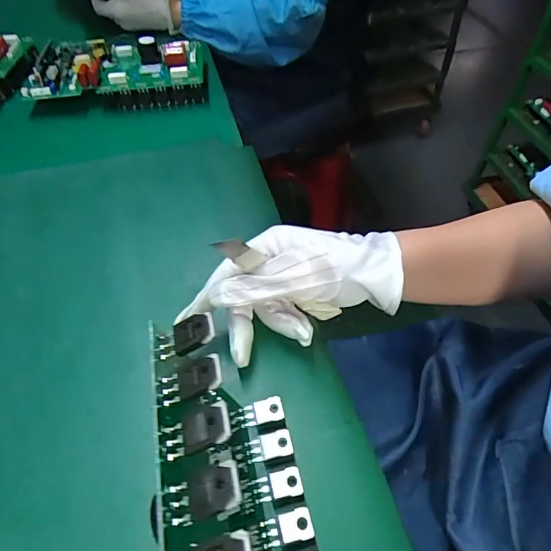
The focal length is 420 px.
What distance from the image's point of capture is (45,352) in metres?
0.326

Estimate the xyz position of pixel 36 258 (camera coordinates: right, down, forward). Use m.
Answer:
(-0.224, -0.016, 0.396)

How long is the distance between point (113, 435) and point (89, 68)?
0.462 meters

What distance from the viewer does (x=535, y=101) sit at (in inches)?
43.64

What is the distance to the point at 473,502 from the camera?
332mm

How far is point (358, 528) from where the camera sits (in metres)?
0.246

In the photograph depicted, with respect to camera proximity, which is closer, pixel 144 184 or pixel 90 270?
pixel 90 270

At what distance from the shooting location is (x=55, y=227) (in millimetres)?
422

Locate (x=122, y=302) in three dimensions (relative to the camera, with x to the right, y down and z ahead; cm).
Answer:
(-12.7, 2.3, 35.1)

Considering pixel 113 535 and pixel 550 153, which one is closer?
pixel 113 535

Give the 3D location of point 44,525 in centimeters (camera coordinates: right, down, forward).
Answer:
(-13.8, 15.0, 25.2)

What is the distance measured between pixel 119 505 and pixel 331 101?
79.0 centimetres

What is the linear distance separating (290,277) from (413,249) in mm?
102

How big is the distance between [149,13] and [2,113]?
277 mm

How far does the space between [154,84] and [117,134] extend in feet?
0.270

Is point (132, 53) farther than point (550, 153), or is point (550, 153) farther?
point (550, 153)

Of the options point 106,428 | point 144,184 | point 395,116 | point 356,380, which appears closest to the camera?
point 106,428

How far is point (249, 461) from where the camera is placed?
0.861ft

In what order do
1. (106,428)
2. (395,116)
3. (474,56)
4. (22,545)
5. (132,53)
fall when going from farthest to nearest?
(474,56) → (395,116) → (132,53) → (106,428) → (22,545)

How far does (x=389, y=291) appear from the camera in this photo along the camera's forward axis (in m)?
0.301

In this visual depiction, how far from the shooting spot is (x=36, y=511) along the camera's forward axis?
257 millimetres

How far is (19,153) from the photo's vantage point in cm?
50.6

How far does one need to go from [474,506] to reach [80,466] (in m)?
0.293
